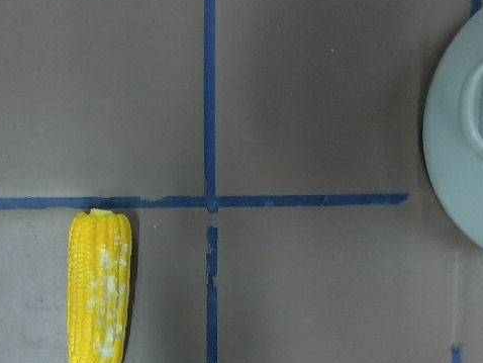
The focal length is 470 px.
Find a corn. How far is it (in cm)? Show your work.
Location: (99, 233)
Edges: (68, 316), (126, 318)
Span in pixels = √((126 - 68)² + (318 - 316)²) = 58 px
Physical span ≈ 4.8 cm
Distance from the camera = focal length × physical span / span in pixels = 470 × 4.8 / 58 = 38.9 cm
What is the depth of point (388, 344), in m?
0.447
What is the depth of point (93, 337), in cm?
37.9
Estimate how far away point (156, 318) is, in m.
0.427
